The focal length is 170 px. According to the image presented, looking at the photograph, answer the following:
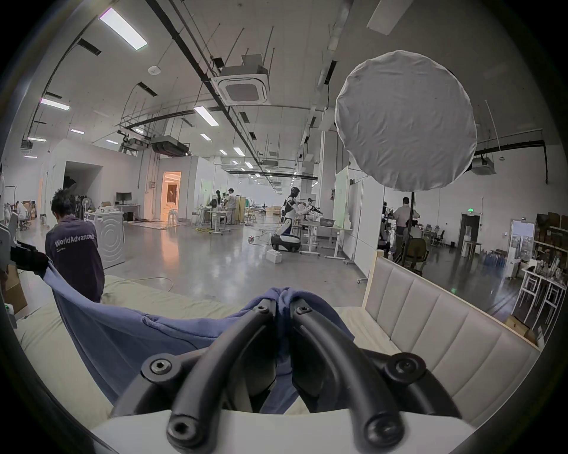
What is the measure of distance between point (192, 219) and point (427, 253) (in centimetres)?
760.5

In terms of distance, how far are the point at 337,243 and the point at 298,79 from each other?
195.68 inches

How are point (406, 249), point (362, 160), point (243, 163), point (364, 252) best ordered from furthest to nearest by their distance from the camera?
point (243, 163) > point (364, 252) > point (406, 249) > point (362, 160)

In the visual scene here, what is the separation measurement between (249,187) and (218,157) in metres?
2.198

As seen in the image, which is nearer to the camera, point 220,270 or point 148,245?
point 220,270

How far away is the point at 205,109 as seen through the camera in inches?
127.55

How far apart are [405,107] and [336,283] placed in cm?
237.9

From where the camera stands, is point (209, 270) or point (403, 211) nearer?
point (209, 270)

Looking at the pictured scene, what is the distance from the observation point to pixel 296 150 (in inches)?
292.47

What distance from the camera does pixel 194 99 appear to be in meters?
3.963

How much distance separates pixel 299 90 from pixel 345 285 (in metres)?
5.722

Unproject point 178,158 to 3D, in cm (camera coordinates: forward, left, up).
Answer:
(611.8, 471.9, 306.5)

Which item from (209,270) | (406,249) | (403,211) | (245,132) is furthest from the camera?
(245,132)

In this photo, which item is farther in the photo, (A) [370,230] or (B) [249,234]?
(B) [249,234]

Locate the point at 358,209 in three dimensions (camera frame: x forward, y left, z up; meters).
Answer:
(3.344, -1.577, 0.389)

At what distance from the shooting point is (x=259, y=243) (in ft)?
14.855

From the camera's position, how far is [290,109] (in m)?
5.439

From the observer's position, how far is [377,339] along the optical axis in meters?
0.626

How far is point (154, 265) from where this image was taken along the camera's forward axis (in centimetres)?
221.9

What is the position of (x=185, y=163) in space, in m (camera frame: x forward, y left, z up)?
(6.189, 4.325, 2.817)

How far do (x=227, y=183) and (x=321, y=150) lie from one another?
4.101 metres

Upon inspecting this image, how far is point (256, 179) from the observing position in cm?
697.7

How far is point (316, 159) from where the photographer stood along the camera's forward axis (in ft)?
22.511
